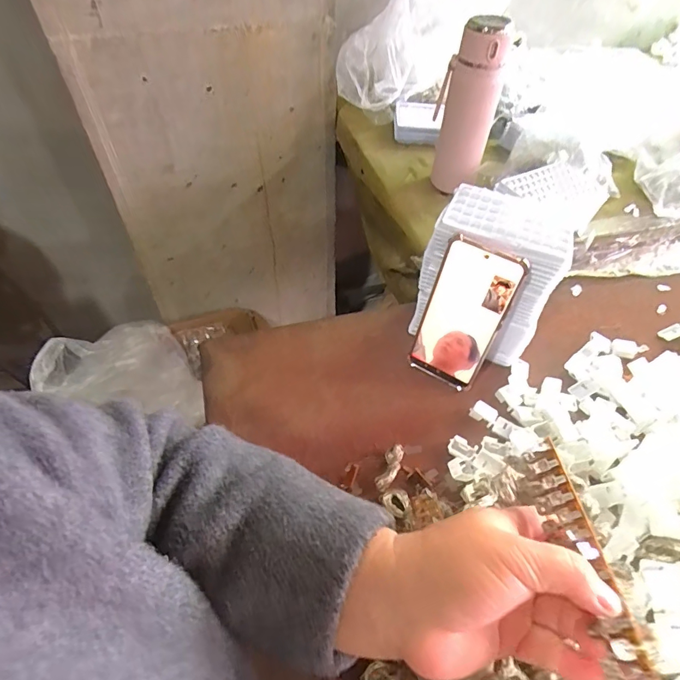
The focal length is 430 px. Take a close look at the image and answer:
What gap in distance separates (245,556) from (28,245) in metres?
1.27

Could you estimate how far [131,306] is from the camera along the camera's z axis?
1.37 m

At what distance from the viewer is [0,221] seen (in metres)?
1.11

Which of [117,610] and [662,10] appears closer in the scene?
[117,610]

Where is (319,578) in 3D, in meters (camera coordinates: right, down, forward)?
(-0.010, 0.120, 0.219)

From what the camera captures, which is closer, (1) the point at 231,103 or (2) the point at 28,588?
(2) the point at 28,588

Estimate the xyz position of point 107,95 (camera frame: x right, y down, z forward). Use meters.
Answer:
(-0.387, -0.407, 0.720)

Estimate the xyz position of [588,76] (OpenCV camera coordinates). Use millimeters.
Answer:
(646, -685, 1126)

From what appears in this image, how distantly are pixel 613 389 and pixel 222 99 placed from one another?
78.8 centimetres

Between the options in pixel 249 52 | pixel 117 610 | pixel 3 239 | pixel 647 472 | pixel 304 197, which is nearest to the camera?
pixel 117 610

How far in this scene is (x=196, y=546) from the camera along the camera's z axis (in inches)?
9.46

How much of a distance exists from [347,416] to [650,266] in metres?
0.54

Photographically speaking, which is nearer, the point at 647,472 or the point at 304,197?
the point at 647,472

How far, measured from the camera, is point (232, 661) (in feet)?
0.75

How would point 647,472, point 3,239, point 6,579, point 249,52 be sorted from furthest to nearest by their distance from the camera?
point 3,239 > point 249,52 > point 647,472 > point 6,579

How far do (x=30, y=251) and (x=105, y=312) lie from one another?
261 millimetres

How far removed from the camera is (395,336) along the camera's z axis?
547mm

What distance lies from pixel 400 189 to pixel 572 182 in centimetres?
25.3

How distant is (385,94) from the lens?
81.4cm

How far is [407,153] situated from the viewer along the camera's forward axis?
0.79m

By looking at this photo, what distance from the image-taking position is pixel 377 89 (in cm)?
81.9

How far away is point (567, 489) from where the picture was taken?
0.24 meters

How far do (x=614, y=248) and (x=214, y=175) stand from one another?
0.74 meters
